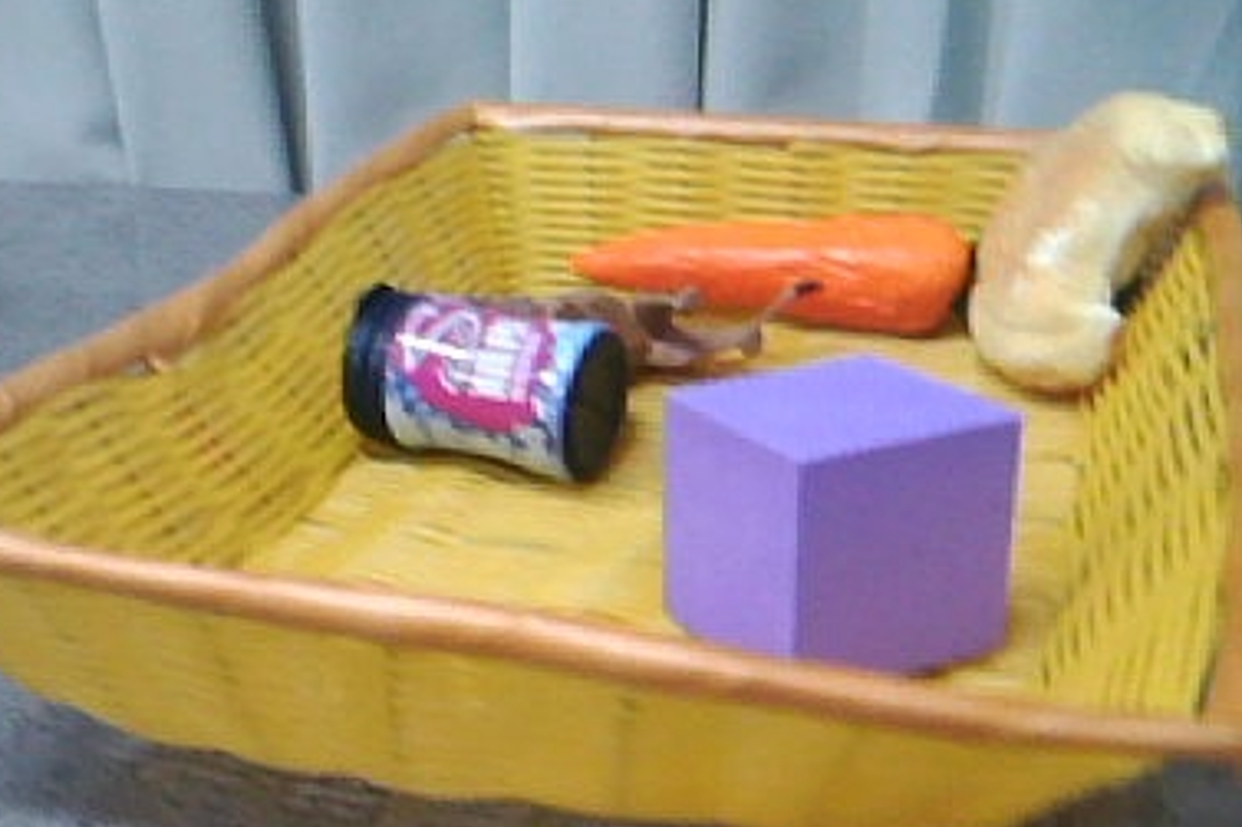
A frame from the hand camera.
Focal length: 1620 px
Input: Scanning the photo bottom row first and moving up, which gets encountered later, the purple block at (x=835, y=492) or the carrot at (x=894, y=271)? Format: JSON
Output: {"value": "the carrot"}
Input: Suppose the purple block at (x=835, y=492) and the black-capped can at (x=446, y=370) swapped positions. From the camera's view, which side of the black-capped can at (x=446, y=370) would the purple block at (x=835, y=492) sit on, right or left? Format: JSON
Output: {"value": "left"}
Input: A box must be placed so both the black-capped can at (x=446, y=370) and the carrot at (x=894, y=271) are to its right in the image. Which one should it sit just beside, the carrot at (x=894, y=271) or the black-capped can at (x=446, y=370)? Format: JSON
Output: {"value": "the black-capped can"}
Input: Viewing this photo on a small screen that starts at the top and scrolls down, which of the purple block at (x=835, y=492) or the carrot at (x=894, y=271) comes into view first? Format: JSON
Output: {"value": "the carrot"}
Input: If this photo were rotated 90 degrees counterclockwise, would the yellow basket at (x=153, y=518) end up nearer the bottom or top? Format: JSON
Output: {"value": "bottom"}
